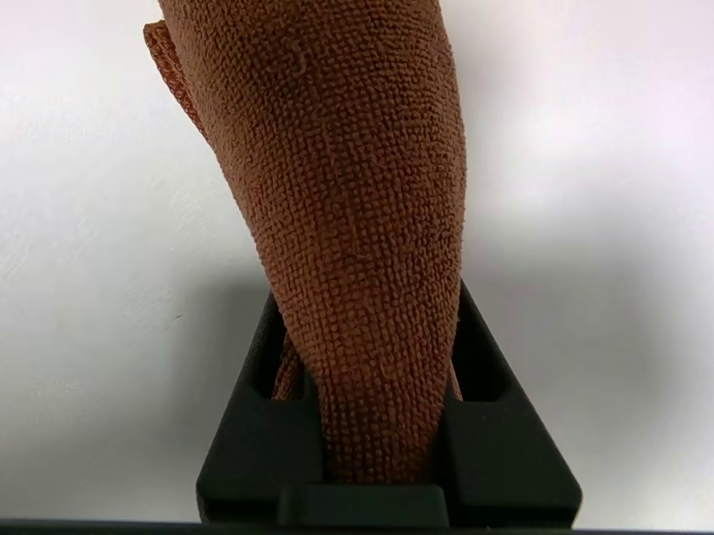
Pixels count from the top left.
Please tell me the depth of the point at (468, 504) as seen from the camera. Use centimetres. 6.2 centimetres.
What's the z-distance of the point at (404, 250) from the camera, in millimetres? 72 millimetres.
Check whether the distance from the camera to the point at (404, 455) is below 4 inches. Yes.
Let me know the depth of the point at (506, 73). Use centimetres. 17.7 centimetres.
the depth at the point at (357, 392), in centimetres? 7.3 centimetres.
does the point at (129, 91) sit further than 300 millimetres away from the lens No.
